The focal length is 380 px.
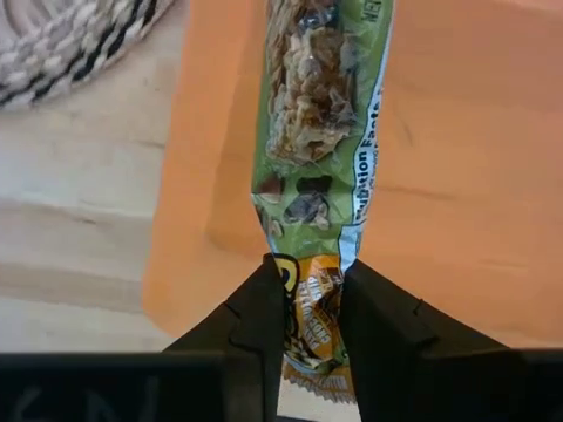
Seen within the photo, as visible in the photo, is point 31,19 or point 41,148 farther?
point 41,148

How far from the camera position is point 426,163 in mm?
198

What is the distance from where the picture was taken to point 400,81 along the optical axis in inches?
7.24

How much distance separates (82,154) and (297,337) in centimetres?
17.7

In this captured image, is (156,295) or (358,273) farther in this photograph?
(156,295)

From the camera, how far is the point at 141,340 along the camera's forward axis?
25.9 centimetres

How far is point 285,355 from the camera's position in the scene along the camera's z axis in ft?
0.314

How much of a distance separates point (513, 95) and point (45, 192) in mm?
258

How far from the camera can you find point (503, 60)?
17.6 centimetres

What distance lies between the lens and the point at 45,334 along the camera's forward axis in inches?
10.43

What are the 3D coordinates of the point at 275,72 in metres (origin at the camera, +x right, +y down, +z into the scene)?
(-0.001, -0.030, 0.083)

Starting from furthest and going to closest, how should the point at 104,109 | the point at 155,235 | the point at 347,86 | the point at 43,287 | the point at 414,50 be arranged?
1. the point at 43,287
2. the point at 155,235
3. the point at 104,109
4. the point at 414,50
5. the point at 347,86

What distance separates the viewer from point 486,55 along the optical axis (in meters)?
0.176

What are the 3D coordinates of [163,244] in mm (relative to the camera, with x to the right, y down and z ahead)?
(-71, 20, 229)

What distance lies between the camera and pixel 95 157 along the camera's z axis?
21.2 centimetres

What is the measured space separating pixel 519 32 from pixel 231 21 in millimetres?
133

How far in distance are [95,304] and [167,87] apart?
0.151 metres
